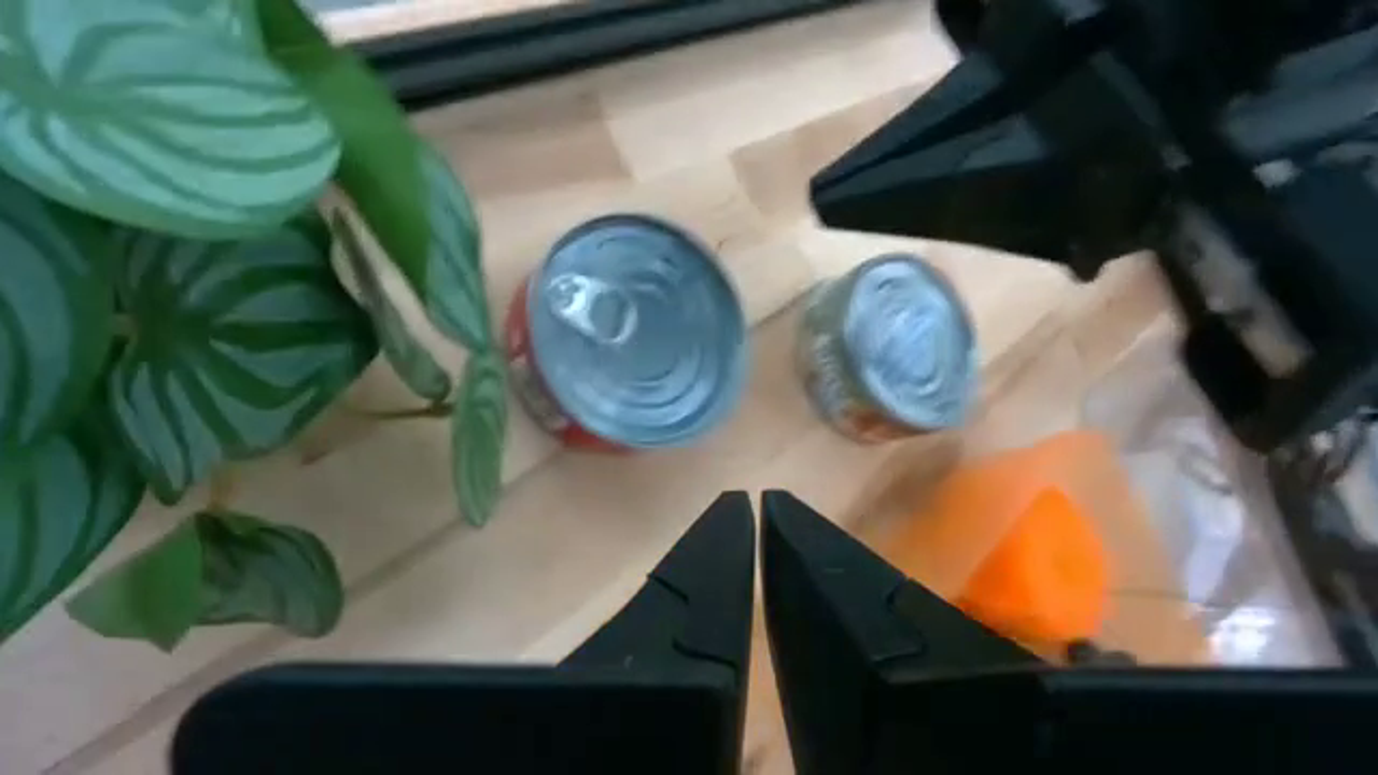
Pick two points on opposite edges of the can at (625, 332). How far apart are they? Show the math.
Physical size: about 8.1 cm
Endpoints: (618, 215), (632, 449)
Apparent size = sqrt((632 - 618)^2 + (449 - 215)^2) = 234 px
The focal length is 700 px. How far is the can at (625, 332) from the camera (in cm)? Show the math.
Distance from the camera = focal length * physical size / apparent size = 700 * 8.1 / 234 = 24.2 cm
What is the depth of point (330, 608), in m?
0.149
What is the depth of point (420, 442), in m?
0.224
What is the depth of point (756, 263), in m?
0.312
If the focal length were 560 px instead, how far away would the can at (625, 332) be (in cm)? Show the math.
Distance from the camera = focal length * physical size / apparent size = 560 * 8.1 / 234 = 19.4 cm
